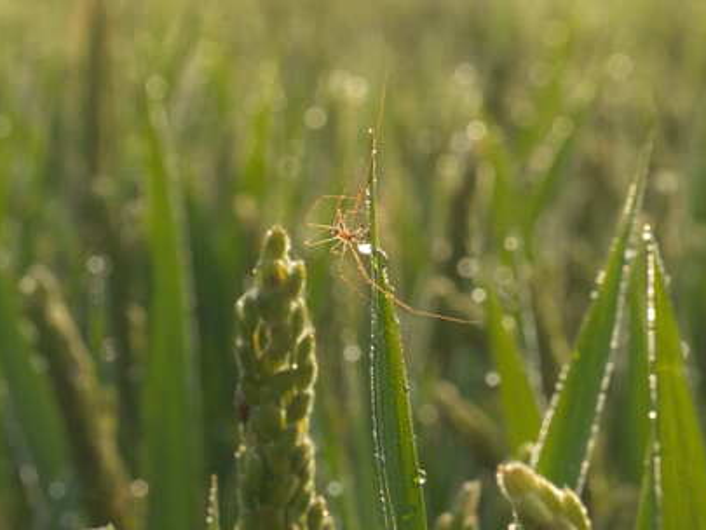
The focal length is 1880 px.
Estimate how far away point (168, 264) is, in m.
0.430
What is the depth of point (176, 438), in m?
0.406
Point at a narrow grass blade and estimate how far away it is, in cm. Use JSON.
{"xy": [590, 363], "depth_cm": 34.4}
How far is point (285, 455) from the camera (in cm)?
25.0
